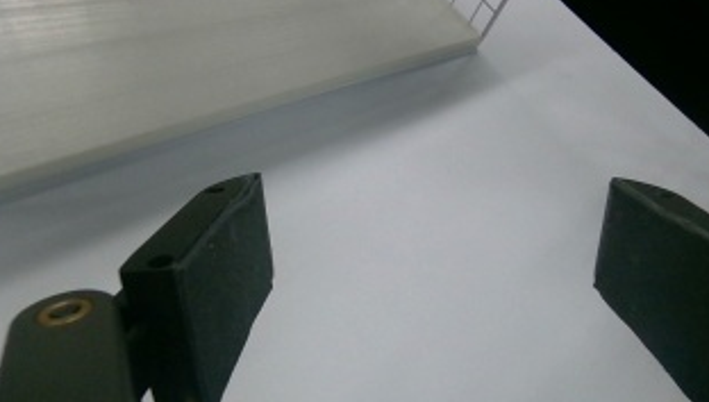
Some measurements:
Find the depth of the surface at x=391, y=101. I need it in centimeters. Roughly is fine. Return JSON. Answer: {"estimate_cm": 37}
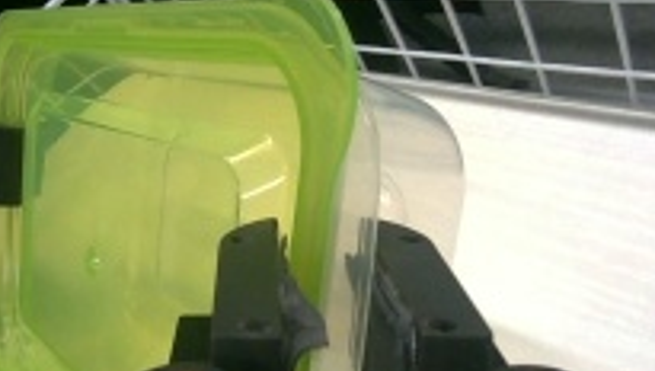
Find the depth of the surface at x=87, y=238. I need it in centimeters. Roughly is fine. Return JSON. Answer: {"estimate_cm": 20}
